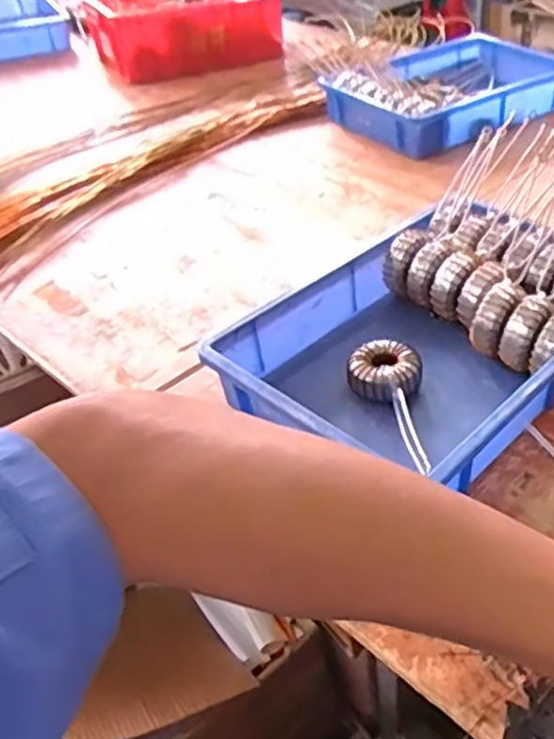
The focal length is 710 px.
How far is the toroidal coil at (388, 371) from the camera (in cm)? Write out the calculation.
Edges: (346, 371), (422, 371)
True size ≈ 8.1 cm
Size in the image = 422 - 346 = 76 px
Distance from the camera = focal length * true size / size in the image = 710 * 8.1 / 76 = 75.7 cm
